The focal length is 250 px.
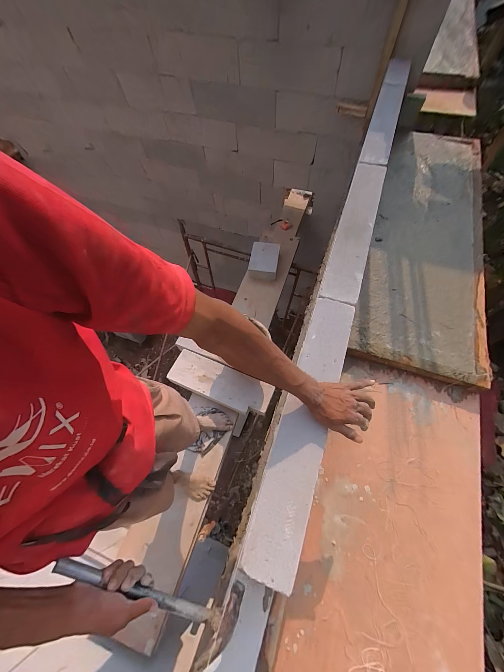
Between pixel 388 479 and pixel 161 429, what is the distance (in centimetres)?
67.2

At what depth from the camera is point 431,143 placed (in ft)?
4.878

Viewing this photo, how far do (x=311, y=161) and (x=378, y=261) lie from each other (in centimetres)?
163.3

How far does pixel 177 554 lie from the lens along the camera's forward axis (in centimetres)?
110.7

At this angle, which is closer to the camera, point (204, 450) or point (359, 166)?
point (359, 166)

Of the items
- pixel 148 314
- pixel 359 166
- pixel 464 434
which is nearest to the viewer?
pixel 148 314

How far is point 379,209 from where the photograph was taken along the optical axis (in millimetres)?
1166

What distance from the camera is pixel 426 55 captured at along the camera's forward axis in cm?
156.6

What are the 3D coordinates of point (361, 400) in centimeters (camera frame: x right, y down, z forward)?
(23.0, 13.6, 51.9)

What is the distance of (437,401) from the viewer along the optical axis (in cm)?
82.8

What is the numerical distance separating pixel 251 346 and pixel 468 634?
35.14 inches

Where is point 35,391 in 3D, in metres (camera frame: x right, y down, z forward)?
(-0.187, 0.048, 0.215)

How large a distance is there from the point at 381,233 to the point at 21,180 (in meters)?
1.263

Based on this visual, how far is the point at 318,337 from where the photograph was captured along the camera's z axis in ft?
2.025

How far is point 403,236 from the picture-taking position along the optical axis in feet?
3.689

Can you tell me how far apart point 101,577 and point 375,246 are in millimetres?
1302

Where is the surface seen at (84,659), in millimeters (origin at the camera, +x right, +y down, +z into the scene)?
(-656, 1270, 965)

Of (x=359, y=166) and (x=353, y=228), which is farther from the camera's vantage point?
(x=359, y=166)

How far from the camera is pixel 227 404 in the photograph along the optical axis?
4.521 feet

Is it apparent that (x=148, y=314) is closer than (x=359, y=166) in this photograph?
Yes

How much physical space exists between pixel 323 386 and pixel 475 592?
688 mm

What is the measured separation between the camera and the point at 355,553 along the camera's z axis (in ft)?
2.195

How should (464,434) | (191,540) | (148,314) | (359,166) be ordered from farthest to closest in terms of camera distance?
(191,540), (359,166), (464,434), (148,314)
